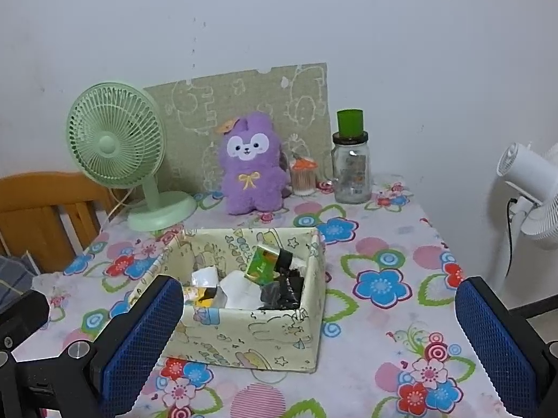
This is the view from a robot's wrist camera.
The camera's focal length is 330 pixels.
With zero at the image's left edge, would a horizontal ruler reading at the purple plush exceed one at the green fan? Answer: Yes.
To correct an aim that landed on the green fan when the purple plush was the target, which way in the image should it move, left or right? Answer: Right.
